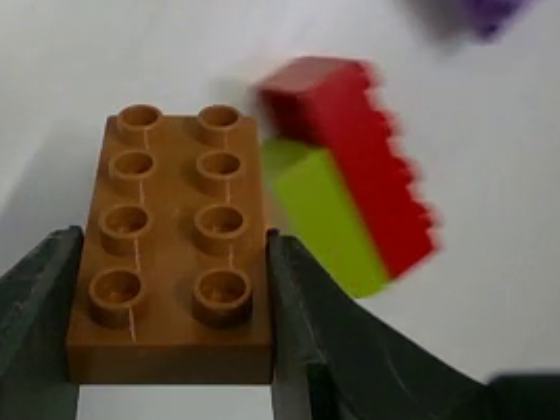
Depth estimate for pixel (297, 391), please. Around 9.4 centimeters
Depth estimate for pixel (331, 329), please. Around 9.9 centimeters
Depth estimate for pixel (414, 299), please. Around 28.2 centimeters
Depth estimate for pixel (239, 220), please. Around 13.9 centimeters
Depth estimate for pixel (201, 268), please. Around 13.2 centimeters
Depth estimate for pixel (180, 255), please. Around 13.4 centimeters
